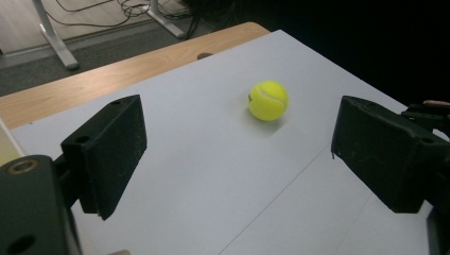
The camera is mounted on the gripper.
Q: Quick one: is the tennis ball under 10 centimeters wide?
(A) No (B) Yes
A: B
